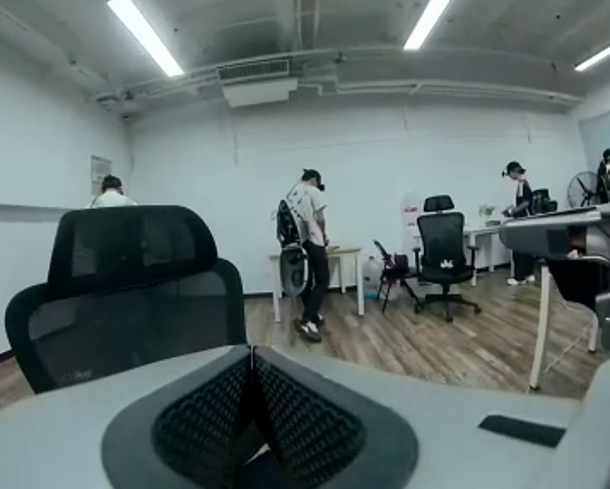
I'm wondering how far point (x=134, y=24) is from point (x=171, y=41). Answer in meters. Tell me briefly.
Looks like 1.19 m.
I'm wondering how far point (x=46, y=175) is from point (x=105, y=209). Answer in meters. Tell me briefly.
Looks like 2.81 m.
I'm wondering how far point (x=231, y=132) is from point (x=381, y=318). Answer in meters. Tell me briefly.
Looks like 3.19 m.
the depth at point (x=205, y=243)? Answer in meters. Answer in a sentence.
It's 0.56 m away.
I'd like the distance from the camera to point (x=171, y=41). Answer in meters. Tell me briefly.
Around 2.29 m.
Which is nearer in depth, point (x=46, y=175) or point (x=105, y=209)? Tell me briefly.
Looks like point (x=105, y=209).
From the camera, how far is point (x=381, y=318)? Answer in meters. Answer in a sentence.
I'd estimate 2.69 m.
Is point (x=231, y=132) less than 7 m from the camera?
yes
